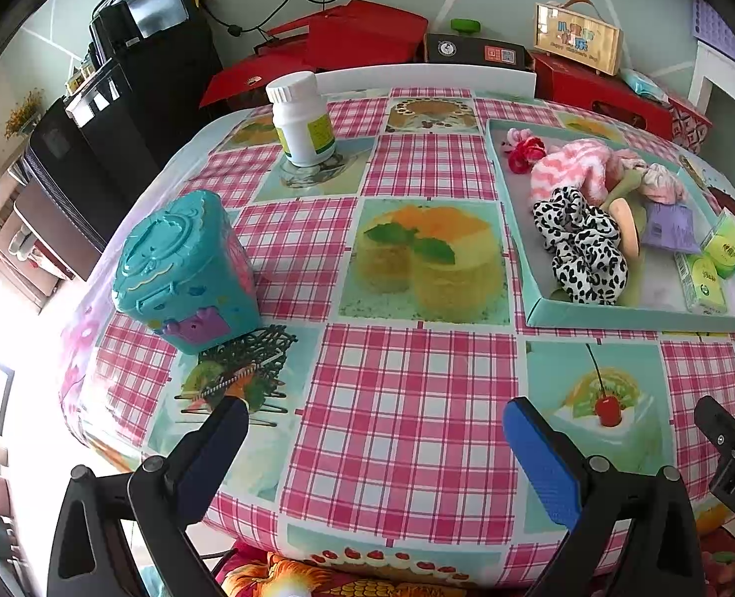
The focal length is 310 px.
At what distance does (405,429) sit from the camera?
5.98 inches

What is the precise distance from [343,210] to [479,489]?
22.9 cm

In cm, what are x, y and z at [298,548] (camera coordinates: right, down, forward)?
(-3.8, 13.4, 12.1)

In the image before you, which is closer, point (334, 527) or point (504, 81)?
point (334, 527)

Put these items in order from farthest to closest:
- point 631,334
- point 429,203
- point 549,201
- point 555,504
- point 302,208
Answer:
1. point 302,208
2. point 429,203
3. point 549,201
4. point 631,334
5. point 555,504

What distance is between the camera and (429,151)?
29.2 centimetres

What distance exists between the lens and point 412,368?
0.17 metres

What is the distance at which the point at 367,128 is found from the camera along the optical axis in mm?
341

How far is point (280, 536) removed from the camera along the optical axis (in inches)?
4.89

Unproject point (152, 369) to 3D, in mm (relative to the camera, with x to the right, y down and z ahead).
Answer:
(-179, 56, 200)

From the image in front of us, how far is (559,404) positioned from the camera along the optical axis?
0.464 ft

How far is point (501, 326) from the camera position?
17.7 cm

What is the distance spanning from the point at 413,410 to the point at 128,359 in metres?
0.25

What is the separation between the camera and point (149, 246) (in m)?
0.14

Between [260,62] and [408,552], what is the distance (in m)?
0.83

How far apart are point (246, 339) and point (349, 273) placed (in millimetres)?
88

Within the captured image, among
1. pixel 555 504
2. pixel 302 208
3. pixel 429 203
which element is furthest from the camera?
pixel 302 208

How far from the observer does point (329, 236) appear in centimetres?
24.1

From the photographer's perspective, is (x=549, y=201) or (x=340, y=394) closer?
(x=340, y=394)

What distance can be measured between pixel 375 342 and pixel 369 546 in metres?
0.12

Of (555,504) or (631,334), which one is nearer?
(555,504)

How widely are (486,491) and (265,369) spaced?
15.2 cm

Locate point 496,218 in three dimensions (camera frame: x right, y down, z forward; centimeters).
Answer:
(10.3, -6.5, 22.3)
